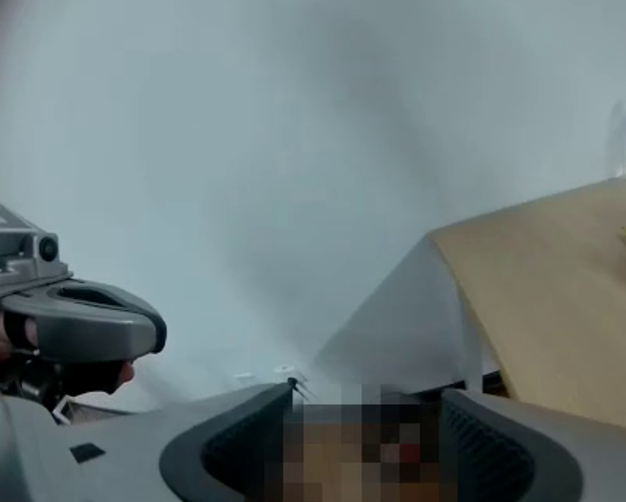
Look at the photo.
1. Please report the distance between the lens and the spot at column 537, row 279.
roughly 21.7cm
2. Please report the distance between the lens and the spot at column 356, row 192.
roughly 46.1cm
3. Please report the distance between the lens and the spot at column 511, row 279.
roughly 24.0cm
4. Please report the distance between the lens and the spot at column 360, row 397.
roughly 79.0cm
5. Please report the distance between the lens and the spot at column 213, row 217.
roughly 55.0cm
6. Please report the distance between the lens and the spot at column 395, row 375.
roughly 69.9cm
